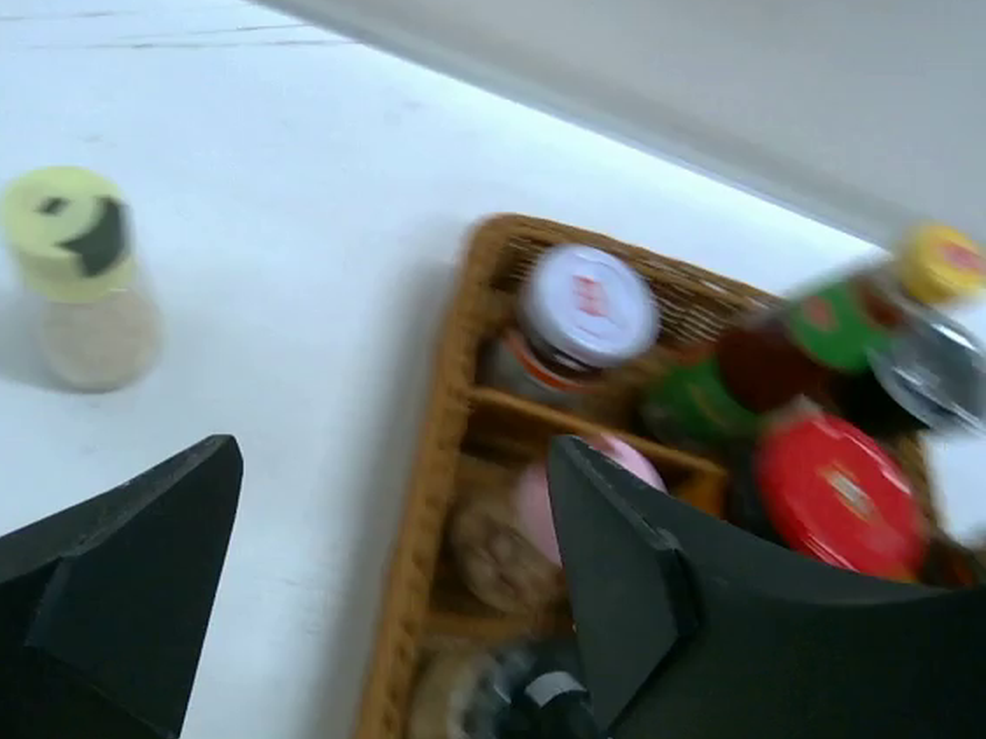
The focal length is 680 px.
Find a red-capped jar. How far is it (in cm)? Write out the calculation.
Pixel: (820, 489)
Edges: (752, 457), (925, 529)
Size in the image = √((925 − 752)² + (529 − 457)²) = 187 px
True size ≈ 7.3 cm
Distance = focal length × true size / size in the image = 680 × 7.3 / 187 = 26.5 cm
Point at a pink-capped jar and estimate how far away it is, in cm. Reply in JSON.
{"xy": [501, 531], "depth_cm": 35.0}
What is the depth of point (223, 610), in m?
0.319
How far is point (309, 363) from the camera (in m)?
0.387
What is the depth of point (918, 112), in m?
0.503
